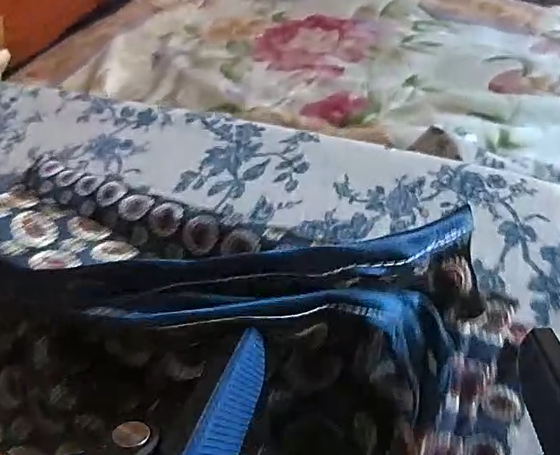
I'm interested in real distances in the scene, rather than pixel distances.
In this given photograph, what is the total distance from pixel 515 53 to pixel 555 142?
31.2 centimetres

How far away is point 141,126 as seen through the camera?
13.50 inches

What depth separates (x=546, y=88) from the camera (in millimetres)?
819

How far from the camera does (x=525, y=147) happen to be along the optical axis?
698 mm

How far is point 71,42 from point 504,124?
37.46 inches

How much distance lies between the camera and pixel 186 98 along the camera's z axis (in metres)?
0.913

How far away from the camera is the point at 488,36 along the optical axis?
0.984 m

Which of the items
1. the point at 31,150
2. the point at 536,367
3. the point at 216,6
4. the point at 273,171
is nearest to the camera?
the point at 536,367

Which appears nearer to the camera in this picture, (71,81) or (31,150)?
(31,150)

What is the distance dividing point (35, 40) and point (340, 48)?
766 mm

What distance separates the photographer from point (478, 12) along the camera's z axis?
41.91 inches

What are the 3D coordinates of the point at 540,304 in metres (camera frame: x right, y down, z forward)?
(0.107, 0.034, 0.198)

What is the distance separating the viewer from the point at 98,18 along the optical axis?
1.214 m

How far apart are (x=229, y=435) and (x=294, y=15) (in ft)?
3.882

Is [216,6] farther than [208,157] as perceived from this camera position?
Yes

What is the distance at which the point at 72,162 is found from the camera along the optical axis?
1.048ft

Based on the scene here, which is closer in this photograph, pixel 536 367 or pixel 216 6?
pixel 536 367

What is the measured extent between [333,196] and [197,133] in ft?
0.362

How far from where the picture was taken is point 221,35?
1115 mm

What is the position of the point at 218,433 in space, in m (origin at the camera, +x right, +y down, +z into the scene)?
(-0.012, 0.035, 0.086)

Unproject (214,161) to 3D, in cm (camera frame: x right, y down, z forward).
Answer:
(-3.9, -3.8, 30.4)

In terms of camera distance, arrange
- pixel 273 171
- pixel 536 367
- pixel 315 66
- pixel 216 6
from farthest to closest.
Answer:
1. pixel 216 6
2. pixel 315 66
3. pixel 273 171
4. pixel 536 367

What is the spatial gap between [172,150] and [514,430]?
0.245 m
